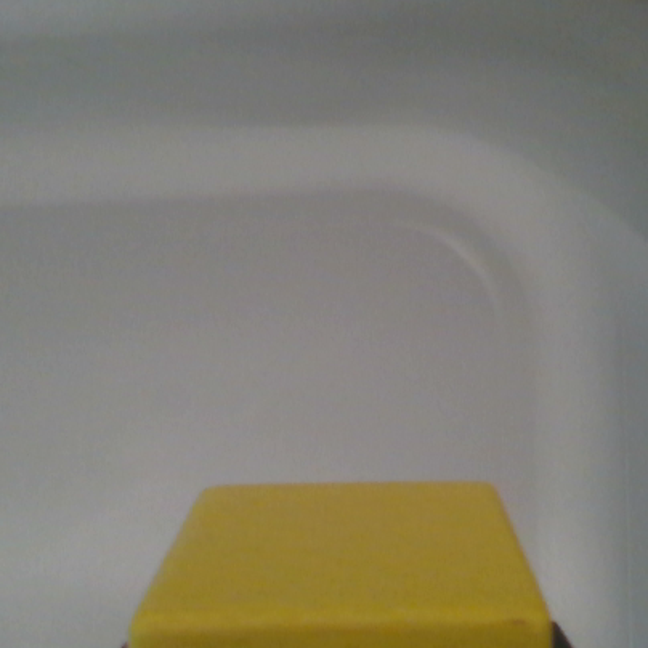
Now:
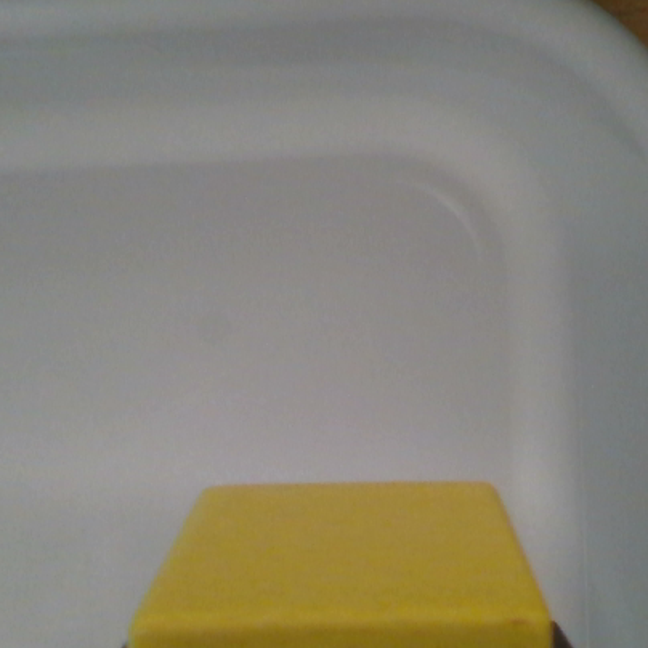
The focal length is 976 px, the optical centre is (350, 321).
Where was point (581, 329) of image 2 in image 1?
[626, 405]
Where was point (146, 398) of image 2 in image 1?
[91, 482]
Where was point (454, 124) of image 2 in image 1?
[470, 150]
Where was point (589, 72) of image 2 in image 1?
out of view
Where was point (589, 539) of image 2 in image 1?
out of view
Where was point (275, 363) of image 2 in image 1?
[248, 440]
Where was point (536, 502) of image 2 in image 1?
[568, 612]
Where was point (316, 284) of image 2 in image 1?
[299, 345]
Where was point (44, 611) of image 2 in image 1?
out of view
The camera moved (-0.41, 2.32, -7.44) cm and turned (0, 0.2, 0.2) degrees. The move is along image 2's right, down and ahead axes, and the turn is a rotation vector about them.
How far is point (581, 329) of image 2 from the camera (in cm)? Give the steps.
Match in image 1: (626, 405)
Lens distortion: small
Corrected for the turn = (626, 405) rotated by (0, -0.2, -0.2) degrees = (623, 404)
Shift in y = 404 - 329 = 75 px
Pixels from centre = 404 - 321 = 83 px
Depth = (focal length · move down - pixels from centre · move ahead) / shift = (976 · 2.32 - 83 · (-7.44)) / 75 = (2264.32 - (-617.52)) / 75 = 2881.84 / 75 = 38.4 cm
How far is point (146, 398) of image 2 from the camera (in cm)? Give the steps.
Match in image 1: (91, 482)
Lens distortion: small
Corrected for the turn = (91, 482) rotated by (0, -0.2, -0.2) degrees = (88, 483)
Shift in y = 483 - 398 = 85 px
Pixels from centre = 483 - 321 = 162 px
Depth = (focal length · move down - pixels from centre · move ahead) / shift = (976 · 2.32 - 162 · (-7.44)) / 85 = (2264.32 - (-1205.28)) / 85 = 3469.6 / 85 = 40.8 cm
